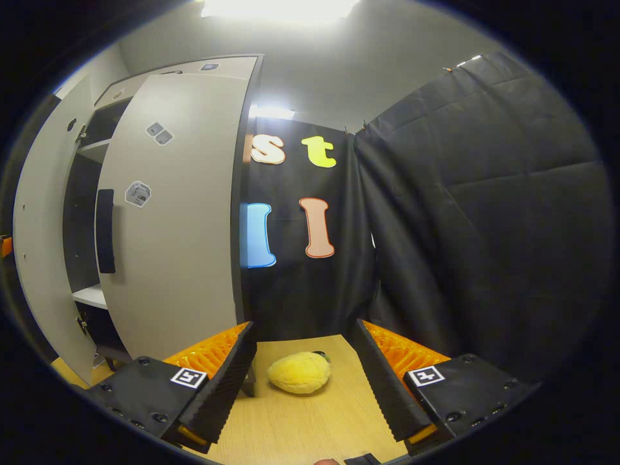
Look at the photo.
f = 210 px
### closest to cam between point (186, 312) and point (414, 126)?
point (186, 312)

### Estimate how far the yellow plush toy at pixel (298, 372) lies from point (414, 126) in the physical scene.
approximately 114.6 cm

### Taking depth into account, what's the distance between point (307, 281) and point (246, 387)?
approximately 59.1 cm

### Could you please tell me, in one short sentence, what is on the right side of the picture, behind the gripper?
It is a black curtain or sheet of dark fabric.

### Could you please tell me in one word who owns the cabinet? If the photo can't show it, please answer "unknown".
Unknown

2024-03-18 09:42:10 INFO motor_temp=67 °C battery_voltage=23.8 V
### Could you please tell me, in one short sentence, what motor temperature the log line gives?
The log line gives a motor temperature of 67 °C.

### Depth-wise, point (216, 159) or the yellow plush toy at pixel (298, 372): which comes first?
point (216, 159)

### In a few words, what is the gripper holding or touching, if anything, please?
Nothing, as far as can be seen.

